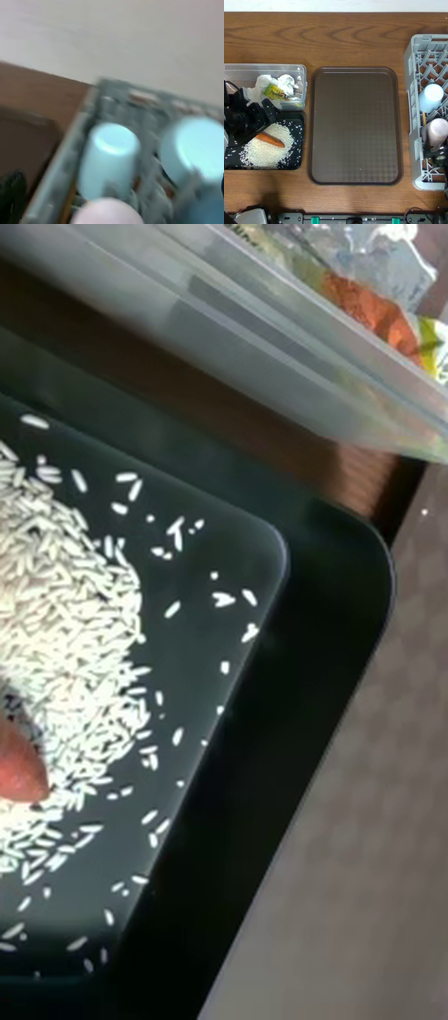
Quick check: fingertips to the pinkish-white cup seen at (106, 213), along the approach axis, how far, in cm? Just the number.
3.6
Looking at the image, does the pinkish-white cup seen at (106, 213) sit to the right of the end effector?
no
